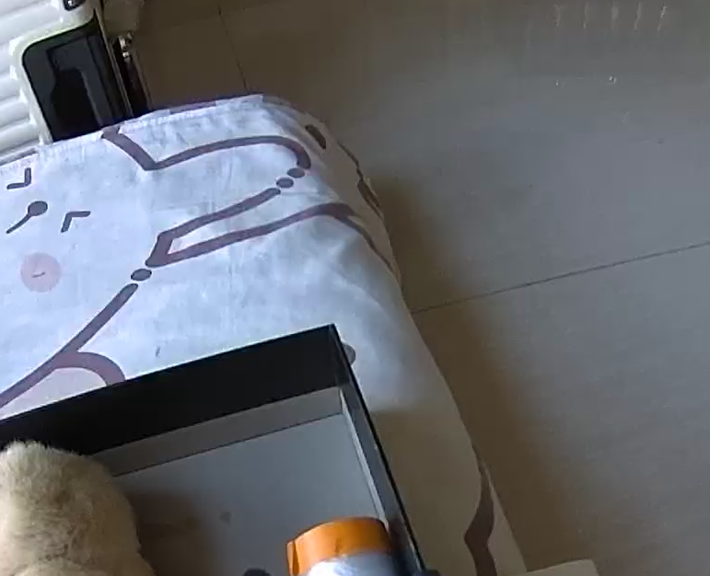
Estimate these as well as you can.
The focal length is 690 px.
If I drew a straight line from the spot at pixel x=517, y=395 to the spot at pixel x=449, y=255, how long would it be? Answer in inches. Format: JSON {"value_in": 6.9}
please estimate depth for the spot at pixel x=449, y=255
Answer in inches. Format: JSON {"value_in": 26.3}
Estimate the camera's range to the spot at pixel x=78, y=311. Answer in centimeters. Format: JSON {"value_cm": 41.0}
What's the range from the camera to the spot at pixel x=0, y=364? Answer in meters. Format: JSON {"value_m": 0.387}
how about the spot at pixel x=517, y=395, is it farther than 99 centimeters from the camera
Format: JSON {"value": false}
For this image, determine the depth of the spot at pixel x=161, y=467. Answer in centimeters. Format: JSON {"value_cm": 32.0}
